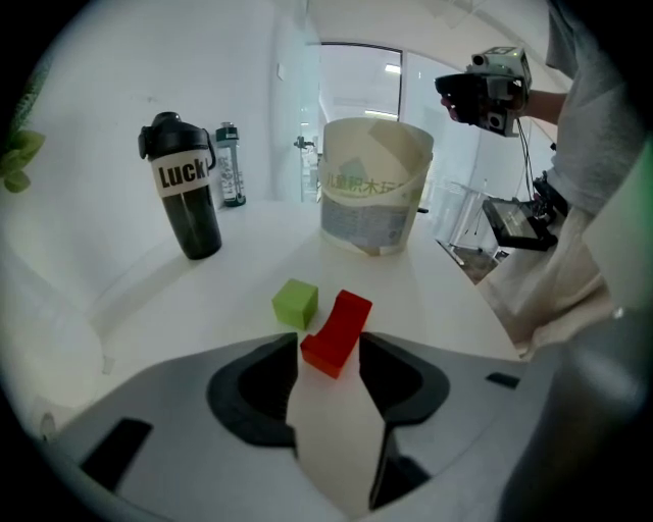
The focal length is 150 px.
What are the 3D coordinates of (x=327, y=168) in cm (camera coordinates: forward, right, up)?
(20.3, -0.2, 13.2)

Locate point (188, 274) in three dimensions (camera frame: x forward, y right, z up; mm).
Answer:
(178, -204, -22)

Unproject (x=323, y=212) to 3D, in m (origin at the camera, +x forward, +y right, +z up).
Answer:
(0.250, -0.007, 0.079)

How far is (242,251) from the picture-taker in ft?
0.767

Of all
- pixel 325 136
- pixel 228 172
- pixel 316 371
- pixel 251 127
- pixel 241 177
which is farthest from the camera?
pixel 251 127

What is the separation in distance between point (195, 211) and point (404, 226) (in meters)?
0.310

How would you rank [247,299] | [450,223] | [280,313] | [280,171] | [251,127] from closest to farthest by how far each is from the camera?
[280,313] < [247,299] < [251,127] < [280,171] < [450,223]

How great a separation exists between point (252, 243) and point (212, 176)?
0.322 metres

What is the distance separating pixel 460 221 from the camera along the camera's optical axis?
172.7 cm

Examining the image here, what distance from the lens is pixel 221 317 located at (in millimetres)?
134

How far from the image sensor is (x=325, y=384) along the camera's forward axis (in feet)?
0.316

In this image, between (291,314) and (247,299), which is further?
(247,299)

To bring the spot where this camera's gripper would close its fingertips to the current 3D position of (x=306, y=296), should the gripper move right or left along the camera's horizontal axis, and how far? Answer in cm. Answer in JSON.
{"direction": "left", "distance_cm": 2.6}

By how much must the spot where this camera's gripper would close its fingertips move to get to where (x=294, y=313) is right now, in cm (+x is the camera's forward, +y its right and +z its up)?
(1.0, -3.6, 0.9)

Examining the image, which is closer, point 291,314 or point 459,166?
point 291,314

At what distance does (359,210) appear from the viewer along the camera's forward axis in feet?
0.660

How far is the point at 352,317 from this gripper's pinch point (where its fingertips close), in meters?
0.016

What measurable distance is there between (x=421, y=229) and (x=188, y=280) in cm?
47.9

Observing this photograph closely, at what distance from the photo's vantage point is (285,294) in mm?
128

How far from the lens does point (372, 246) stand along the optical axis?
0.751 ft

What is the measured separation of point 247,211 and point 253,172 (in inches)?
12.45

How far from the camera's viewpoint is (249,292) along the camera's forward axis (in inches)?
6.54

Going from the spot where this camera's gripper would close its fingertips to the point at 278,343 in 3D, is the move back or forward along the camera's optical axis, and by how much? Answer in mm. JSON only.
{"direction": "back", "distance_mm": 30}

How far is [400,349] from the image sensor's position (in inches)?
2.59

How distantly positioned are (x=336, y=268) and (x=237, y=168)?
445 mm

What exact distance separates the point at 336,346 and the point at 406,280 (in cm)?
14.4

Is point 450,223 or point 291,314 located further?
point 450,223
